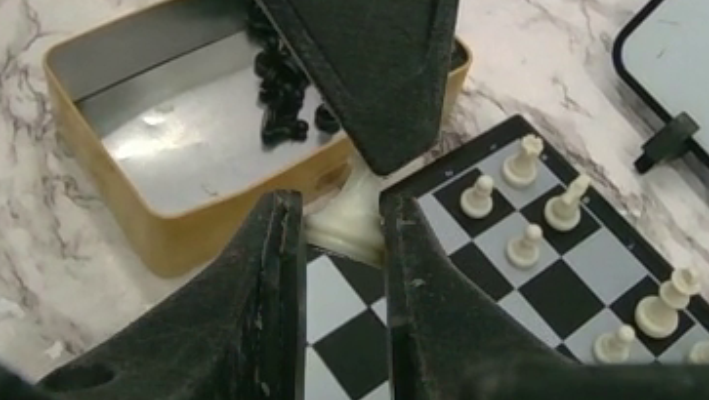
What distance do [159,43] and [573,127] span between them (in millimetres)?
238

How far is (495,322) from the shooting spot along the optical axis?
3.54 inches

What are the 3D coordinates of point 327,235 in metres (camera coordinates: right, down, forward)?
(-0.005, 0.006, 0.146)

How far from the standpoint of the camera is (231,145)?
0.445 m

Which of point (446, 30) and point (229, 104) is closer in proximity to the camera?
point (446, 30)

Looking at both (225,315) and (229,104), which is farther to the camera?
(229,104)

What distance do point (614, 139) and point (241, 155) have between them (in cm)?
21.5

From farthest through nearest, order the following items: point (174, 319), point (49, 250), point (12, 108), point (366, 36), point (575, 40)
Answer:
point (575, 40) → point (12, 108) → point (49, 250) → point (366, 36) → point (174, 319)

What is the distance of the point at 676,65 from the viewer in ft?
1.530

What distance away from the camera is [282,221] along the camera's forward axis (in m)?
0.128

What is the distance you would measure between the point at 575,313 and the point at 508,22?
0.208 meters

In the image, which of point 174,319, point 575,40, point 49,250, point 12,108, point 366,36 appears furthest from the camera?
point 575,40

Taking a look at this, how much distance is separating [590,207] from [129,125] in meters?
0.242

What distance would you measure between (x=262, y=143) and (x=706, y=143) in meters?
0.241

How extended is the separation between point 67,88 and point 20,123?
3.2 cm

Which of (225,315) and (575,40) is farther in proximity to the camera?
(575,40)

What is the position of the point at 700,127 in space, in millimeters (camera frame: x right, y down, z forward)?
(190, -40, 459)

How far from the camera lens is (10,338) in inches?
14.83

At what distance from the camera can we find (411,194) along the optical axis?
428 millimetres

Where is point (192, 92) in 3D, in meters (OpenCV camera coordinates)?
(-0.088, -0.059, 0.459)

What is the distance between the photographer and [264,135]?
17.61 inches

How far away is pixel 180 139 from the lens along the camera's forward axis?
0.442 metres

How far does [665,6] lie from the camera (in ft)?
1.541
